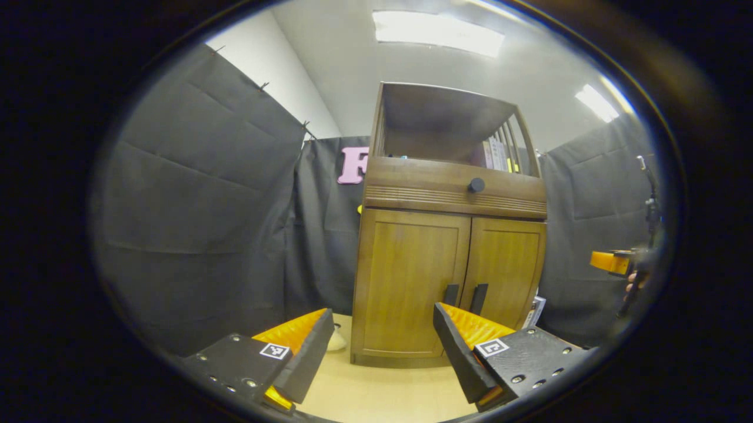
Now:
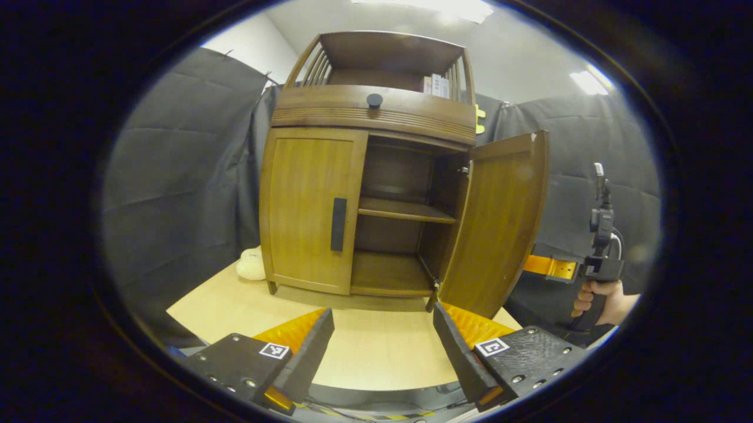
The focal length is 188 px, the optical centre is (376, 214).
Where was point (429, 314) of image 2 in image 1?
hidden
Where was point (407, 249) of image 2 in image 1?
hidden
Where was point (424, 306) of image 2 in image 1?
hidden
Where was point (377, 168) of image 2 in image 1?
hidden
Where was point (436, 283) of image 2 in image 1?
hidden
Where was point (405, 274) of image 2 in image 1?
hidden
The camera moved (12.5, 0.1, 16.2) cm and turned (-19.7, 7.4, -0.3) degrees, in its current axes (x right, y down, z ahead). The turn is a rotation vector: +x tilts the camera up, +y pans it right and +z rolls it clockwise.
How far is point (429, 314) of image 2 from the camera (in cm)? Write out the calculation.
Same point in image 1: hidden, so can't triangulate
Depth by eye: about 60.6 cm
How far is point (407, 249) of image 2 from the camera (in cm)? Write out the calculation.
Same point in image 1: hidden, so can't triangulate
Depth by eye: about 90.5 cm
